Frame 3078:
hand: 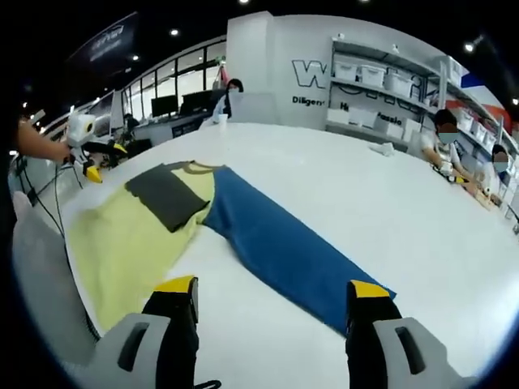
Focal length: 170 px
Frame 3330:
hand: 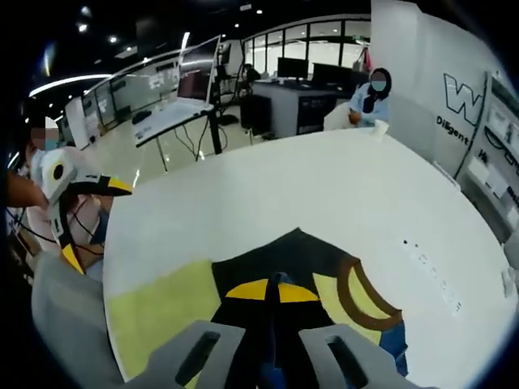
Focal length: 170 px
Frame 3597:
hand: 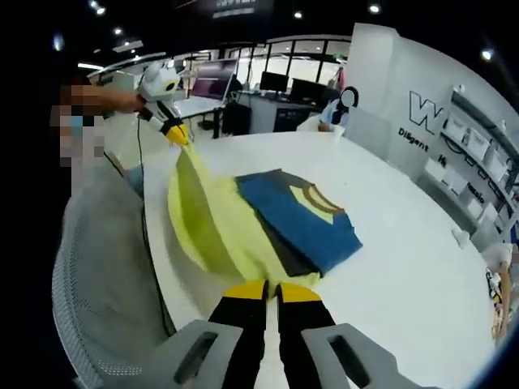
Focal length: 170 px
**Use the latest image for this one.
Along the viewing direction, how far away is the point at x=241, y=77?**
4.800 metres

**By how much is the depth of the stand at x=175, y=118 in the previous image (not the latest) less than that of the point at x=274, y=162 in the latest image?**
0.163 metres

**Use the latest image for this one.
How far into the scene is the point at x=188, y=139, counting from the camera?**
0.313 metres

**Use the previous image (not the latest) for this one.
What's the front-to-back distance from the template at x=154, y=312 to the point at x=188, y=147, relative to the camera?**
2.025 metres

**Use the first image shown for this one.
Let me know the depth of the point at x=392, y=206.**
0.313 metres

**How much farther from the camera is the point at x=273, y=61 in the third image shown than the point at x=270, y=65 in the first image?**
1.638 metres

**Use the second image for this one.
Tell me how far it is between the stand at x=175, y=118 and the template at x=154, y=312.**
0.502 metres

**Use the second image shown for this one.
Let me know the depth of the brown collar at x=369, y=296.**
0.196 metres

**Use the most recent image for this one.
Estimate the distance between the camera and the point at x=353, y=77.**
1.891 metres

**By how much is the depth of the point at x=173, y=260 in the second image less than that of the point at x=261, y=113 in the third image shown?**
2.006 metres

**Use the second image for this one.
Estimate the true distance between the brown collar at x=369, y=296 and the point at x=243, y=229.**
0.237 metres

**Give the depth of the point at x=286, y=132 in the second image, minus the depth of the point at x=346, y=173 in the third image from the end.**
1.682 metres

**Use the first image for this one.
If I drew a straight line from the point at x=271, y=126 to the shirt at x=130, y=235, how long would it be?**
0.995 metres

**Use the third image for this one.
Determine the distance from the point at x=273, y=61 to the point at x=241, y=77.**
1.588 metres

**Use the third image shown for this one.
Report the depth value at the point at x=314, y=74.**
3.012 metres

